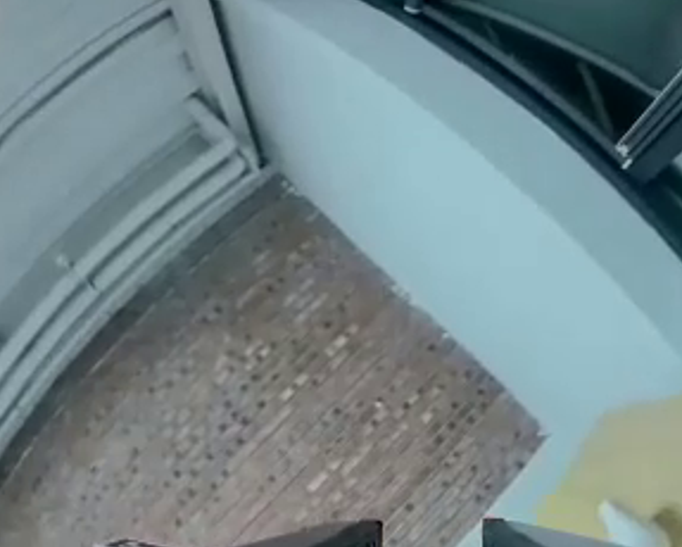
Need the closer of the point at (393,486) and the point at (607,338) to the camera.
The closer one is the point at (607,338).
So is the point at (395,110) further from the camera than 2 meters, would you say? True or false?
False
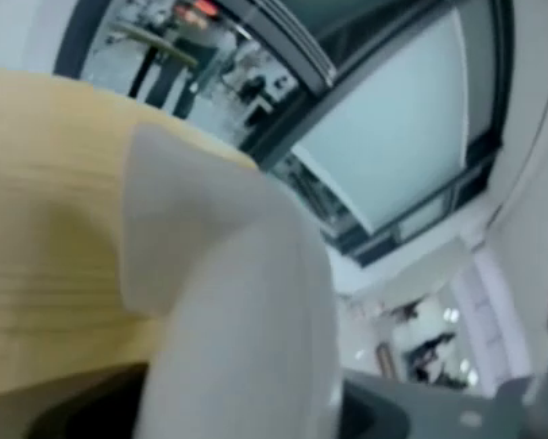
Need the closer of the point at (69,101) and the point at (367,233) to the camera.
The closer one is the point at (69,101).
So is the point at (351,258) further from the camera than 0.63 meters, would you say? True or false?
True
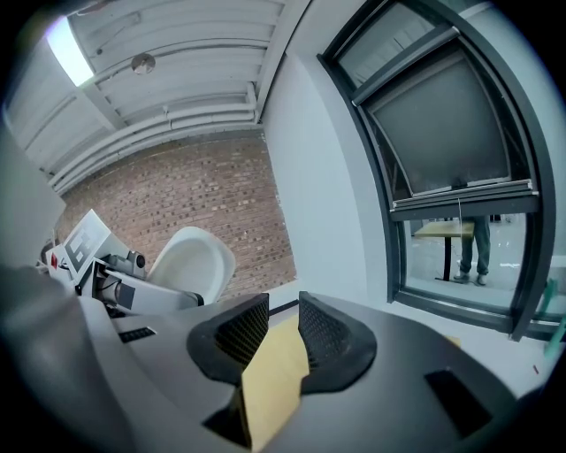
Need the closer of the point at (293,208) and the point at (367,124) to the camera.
The closer one is the point at (367,124).
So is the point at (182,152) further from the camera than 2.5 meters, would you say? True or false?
False
